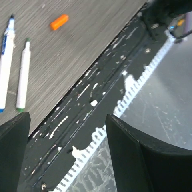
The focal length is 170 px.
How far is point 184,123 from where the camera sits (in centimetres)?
54.2

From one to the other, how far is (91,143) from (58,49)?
189mm

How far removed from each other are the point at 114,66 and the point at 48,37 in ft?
0.48

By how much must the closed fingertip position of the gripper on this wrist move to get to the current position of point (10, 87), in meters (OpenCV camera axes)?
(-0.101, -0.032, 0.095)

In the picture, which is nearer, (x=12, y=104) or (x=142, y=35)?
(x=12, y=104)

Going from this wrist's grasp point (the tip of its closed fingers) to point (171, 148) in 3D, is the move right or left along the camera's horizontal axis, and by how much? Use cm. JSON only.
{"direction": "right", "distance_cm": 5.7}

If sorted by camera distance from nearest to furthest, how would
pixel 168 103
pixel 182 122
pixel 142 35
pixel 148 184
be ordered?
pixel 148 184 → pixel 142 35 → pixel 168 103 → pixel 182 122

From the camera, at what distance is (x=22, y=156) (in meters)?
0.12

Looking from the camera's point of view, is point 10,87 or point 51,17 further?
point 51,17

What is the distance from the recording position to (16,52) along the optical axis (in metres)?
0.24

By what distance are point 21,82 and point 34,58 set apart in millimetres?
44

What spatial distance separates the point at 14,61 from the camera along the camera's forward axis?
0.791 feet

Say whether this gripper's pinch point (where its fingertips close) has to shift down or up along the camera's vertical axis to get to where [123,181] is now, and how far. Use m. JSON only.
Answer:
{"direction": "down", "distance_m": 0.031}

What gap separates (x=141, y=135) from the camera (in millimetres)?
99

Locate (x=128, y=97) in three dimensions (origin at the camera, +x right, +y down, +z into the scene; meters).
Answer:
(0.068, 0.003, 0.391)

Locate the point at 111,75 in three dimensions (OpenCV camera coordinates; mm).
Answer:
(29, -41, 358)

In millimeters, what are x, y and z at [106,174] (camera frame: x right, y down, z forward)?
(22, 169, 378)

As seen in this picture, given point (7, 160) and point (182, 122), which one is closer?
point (7, 160)

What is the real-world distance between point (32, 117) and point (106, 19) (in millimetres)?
226

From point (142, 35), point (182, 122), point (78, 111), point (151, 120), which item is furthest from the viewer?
point (182, 122)

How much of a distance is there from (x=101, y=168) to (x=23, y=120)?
288mm

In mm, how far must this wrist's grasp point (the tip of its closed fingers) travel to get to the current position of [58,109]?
152

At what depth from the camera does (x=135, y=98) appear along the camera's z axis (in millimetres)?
404

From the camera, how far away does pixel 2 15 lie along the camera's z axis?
0.736 ft

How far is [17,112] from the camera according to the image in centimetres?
25.3

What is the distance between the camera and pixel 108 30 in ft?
1.11

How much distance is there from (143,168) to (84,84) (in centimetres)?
25.4
